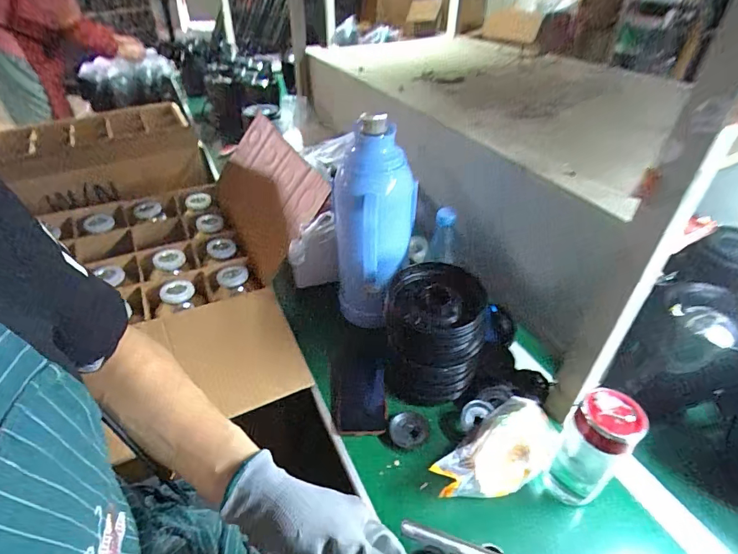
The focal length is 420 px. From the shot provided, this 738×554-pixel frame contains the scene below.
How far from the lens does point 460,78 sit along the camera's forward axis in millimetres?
1070

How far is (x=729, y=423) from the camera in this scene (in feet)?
1.973

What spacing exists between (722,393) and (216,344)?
79.3 cm

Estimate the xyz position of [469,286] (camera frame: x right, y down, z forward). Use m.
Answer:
(0.148, 0.013, 0.618)

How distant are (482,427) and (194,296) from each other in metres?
0.556

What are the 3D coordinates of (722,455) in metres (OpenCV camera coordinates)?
(0.509, 0.257, 0.603)

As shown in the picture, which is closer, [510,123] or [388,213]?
[388,213]

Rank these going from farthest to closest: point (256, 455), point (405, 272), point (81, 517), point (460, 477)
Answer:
1. point (405, 272)
2. point (460, 477)
3. point (256, 455)
4. point (81, 517)

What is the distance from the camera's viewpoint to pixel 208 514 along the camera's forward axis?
47.4 centimetres

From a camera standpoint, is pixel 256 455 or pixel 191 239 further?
pixel 191 239

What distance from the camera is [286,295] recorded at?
0.900 meters

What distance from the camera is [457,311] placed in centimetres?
60.1

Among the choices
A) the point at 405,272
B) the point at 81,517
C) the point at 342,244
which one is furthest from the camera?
the point at 342,244

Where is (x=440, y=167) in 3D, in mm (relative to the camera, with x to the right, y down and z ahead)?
(140, -214, 820)

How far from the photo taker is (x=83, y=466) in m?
0.253

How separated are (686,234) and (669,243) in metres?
0.035

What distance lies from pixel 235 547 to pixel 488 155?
2.368ft

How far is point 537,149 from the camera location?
3.292 ft

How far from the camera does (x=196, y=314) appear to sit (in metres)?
0.761

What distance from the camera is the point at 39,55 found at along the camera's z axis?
79.18 inches

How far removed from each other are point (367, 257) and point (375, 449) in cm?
30.5

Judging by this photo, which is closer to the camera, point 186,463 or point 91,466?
point 91,466

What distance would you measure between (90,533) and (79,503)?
0.093ft
